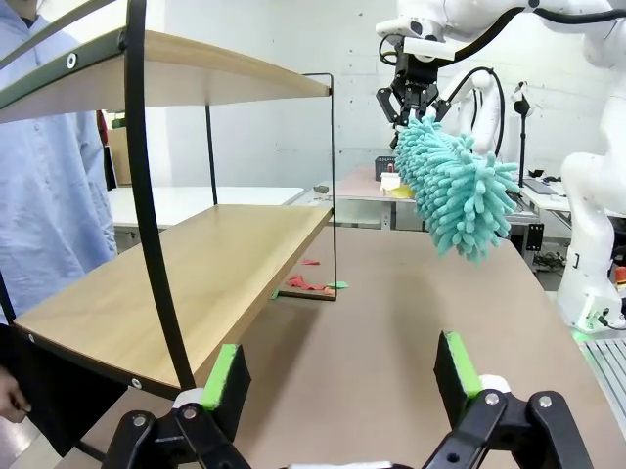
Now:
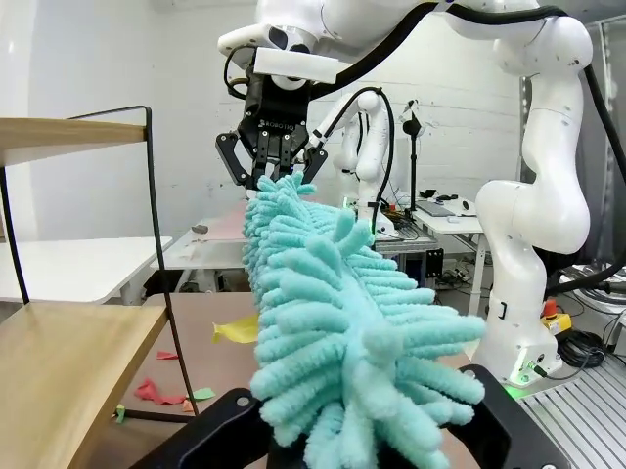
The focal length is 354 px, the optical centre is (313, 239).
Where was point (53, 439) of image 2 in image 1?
[272, 253]
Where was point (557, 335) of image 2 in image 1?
[623, 298]
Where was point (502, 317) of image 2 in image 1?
[575, 266]
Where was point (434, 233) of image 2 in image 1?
[539, 209]
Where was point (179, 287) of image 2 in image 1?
hidden
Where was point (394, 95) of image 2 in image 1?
[505, 76]
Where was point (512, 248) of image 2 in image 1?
[587, 208]
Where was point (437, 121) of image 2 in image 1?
[546, 104]
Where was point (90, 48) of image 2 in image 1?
[218, 20]
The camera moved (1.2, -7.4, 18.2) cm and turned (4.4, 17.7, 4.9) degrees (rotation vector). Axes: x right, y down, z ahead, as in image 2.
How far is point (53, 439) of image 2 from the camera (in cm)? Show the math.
Match in image 1: (272, 253)
Lens distortion: too large to triangulate
Depth: about 14.8 cm
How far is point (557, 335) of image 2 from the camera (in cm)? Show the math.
Match in image 1: (623, 298)
Lens distortion: too large to triangulate
Depth: about 67.5 cm
